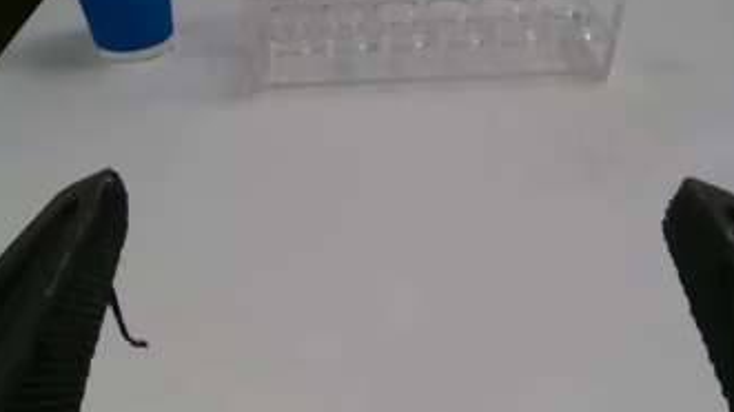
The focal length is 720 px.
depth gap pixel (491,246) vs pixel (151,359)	52 millimetres.
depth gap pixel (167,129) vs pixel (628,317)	123 millimetres.
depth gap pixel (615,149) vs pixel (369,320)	99 millimetres.
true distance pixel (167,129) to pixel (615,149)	271 millimetres.
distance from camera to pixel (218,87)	486 millimetres.
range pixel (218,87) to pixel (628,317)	301 millimetres.
